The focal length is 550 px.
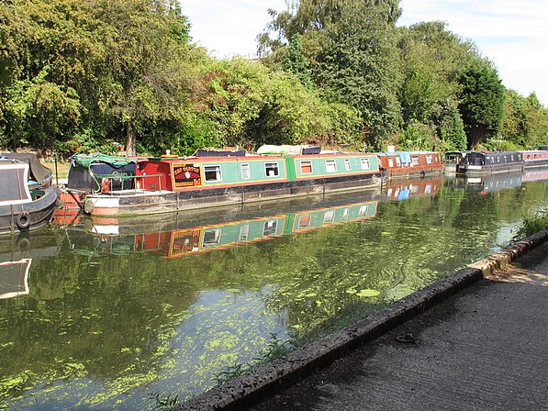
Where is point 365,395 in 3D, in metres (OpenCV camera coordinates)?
(0.52, 1.08, 3.18)

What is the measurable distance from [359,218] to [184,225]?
14.7 ft

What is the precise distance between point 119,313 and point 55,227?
6087mm

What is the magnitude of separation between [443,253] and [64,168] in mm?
13295

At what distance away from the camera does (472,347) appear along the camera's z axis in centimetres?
401

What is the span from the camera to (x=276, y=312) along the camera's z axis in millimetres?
6369

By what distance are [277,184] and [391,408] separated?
14274 millimetres

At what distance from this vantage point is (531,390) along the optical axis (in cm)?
336

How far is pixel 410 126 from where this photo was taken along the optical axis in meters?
34.9

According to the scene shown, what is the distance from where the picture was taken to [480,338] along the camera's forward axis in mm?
4179

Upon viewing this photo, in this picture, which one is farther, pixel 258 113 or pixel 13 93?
pixel 258 113

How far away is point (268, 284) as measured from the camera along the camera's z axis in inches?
301

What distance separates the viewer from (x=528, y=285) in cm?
571

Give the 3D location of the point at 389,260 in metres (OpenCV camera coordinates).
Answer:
(1.90, 0.90, 9.12)

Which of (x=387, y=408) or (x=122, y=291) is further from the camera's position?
(x=122, y=291)

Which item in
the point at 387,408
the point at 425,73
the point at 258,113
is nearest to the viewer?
the point at 387,408

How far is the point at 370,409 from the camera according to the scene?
119 inches

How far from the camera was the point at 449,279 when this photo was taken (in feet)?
17.7

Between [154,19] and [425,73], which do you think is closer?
[154,19]

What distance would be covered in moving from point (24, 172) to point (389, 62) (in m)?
22.9

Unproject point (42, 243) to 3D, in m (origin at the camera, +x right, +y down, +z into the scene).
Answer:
(-4.40, 0.72, 10.27)

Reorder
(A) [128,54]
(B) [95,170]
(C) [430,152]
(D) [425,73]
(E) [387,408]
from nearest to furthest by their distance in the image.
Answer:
(E) [387,408], (B) [95,170], (A) [128,54], (C) [430,152], (D) [425,73]

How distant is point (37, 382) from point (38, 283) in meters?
3.46
